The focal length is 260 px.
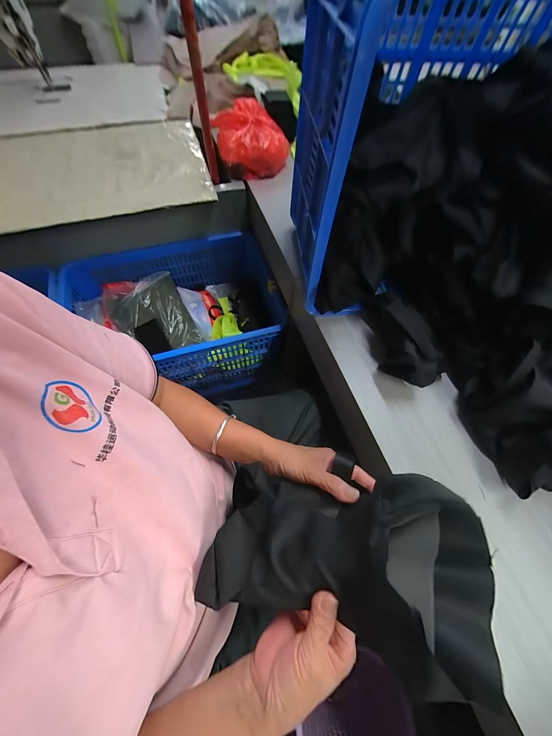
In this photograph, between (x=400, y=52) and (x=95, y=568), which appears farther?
(x=400, y=52)

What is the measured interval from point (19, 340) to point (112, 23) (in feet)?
6.43

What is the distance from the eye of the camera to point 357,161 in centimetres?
36.5

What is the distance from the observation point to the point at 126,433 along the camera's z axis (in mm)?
236

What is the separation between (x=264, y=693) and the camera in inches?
8.95

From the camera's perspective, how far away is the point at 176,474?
0.896 feet

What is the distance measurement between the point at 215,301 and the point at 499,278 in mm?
818

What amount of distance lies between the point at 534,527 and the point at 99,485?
0.58m

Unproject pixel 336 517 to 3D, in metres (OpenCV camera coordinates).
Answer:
(0.068, 0.169, 0.288)

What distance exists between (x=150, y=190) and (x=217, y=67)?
31.48 inches

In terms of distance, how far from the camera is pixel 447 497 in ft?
0.79

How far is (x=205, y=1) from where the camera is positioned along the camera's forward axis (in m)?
1.07

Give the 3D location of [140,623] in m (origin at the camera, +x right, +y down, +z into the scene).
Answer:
(-0.106, 0.199, 0.199)

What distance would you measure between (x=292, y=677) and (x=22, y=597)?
0.22 m

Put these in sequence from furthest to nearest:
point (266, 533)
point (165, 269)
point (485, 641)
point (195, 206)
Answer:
point (165, 269), point (195, 206), point (266, 533), point (485, 641)

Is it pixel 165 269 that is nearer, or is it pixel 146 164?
pixel 146 164

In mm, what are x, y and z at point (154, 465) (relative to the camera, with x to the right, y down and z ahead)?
(-118, 95, 249)

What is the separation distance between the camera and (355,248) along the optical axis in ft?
1.40

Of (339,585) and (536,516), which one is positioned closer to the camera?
(339,585)

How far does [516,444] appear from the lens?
406 millimetres

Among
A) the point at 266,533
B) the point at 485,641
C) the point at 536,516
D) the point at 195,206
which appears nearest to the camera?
the point at 485,641

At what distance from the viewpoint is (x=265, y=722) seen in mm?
219

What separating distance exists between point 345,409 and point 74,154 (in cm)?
103.3
